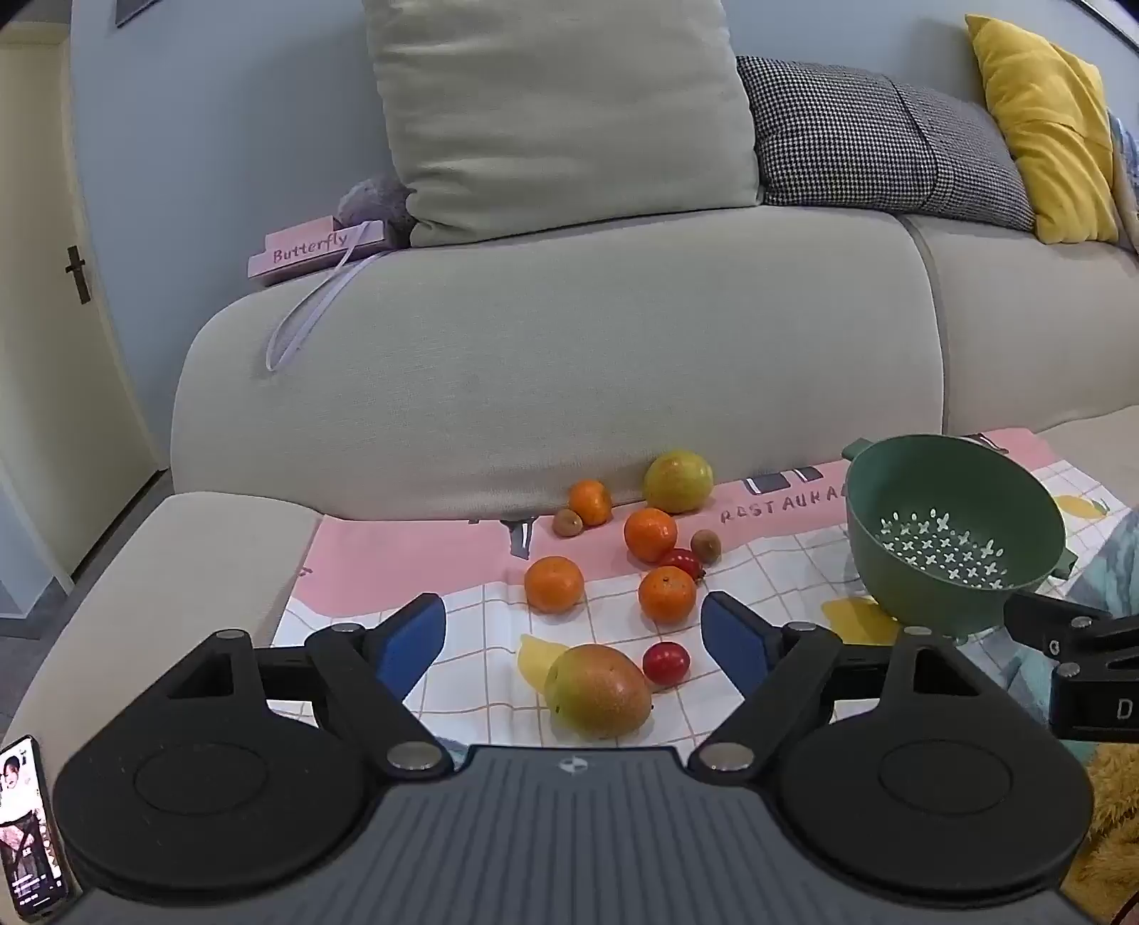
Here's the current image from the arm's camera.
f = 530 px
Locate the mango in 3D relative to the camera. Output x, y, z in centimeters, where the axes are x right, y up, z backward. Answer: 1.7, -12.9, -30.4
